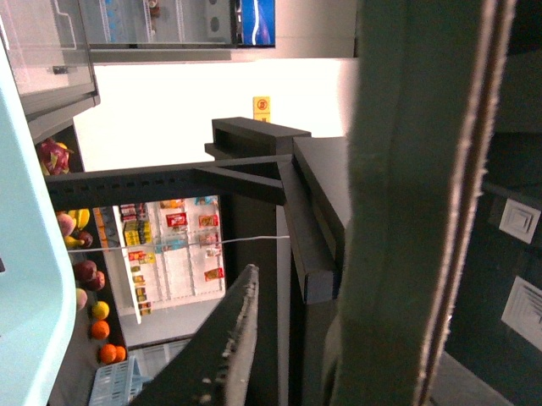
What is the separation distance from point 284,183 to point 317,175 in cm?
10.6

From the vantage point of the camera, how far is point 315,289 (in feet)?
0.94

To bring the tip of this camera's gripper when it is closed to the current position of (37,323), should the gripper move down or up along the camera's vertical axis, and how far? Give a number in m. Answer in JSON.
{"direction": "down", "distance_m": 0.050}

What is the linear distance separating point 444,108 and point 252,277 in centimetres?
6.6

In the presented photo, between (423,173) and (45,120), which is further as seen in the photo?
(45,120)

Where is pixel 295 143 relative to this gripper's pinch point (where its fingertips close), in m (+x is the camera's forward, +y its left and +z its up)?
(0.503, -0.036, 0.134)

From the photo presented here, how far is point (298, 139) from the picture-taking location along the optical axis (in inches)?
24.33

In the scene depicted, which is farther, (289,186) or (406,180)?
(289,186)

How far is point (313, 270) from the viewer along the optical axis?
11.31 inches

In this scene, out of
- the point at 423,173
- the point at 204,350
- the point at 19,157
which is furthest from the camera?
the point at 19,157

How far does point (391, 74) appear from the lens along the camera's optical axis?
0.04 meters

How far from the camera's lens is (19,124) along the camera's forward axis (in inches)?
7.61

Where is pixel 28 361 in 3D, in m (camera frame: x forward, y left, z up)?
(0.185, 0.134, -0.086)

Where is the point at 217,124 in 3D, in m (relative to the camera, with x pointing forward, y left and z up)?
(1.082, 0.170, 0.261)

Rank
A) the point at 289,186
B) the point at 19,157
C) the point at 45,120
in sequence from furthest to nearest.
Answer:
the point at 45,120
the point at 289,186
the point at 19,157

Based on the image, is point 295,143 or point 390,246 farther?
point 295,143

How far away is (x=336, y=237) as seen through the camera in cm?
30.4

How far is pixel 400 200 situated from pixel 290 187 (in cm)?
45.4

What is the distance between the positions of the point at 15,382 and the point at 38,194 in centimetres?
10.2

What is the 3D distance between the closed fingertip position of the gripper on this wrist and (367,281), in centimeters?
5.0

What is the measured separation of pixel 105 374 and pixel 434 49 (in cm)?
170.9

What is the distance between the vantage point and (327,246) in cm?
32.4

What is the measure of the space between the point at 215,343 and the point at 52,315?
19.1 centimetres

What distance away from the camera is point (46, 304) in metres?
0.21

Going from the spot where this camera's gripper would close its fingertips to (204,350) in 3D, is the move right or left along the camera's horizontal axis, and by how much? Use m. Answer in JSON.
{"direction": "left", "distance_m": 0.022}

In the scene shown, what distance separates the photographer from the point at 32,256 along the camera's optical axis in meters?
0.20

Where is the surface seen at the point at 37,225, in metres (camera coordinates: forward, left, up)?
(0.201, 0.140, -0.012)
